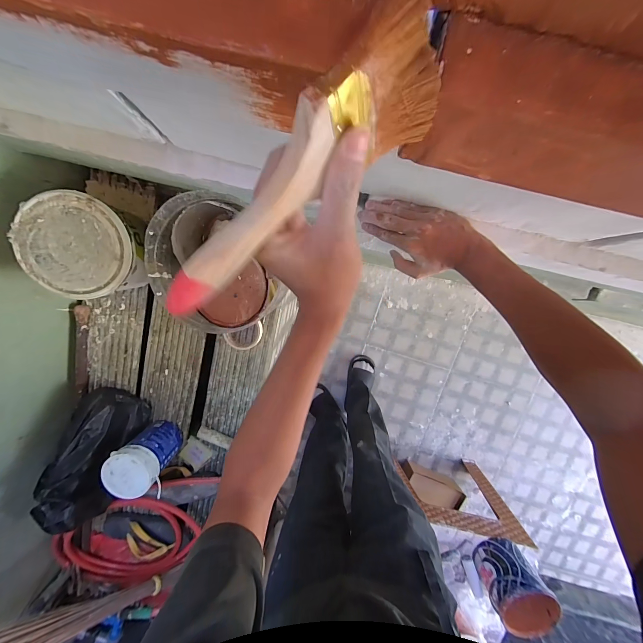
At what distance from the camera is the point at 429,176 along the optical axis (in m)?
0.37

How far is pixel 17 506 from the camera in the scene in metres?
0.59

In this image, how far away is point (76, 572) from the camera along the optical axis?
758 millimetres

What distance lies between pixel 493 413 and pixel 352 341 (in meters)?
0.70

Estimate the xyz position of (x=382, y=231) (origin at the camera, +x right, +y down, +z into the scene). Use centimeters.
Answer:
(9.1, -13.3, 44.2)

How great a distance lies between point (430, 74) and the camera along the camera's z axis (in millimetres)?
157

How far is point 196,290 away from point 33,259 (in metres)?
0.53

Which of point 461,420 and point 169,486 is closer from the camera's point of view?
point 169,486

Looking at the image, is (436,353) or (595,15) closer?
(595,15)

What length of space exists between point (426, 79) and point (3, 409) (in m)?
0.82

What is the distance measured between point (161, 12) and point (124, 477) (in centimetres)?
73.3

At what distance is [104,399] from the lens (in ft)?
2.14

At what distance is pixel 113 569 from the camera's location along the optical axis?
0.77 metres

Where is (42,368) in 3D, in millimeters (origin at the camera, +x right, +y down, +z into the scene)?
(-591, 102, 609)

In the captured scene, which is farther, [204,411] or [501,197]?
[204,411]

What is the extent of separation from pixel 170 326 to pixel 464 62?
0.72 meters

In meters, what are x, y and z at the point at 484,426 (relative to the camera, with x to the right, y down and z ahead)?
(0.725, 0.474, 1.298)

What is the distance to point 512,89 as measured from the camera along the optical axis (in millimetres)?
163

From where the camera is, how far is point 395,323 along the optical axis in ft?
4.08

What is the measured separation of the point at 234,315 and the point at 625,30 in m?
0.51

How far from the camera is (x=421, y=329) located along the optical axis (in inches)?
48.83

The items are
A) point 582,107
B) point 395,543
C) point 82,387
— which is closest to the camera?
point 582,107

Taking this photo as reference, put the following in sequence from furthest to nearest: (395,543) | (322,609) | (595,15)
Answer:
(395,543) → (322,609) → (595,15)
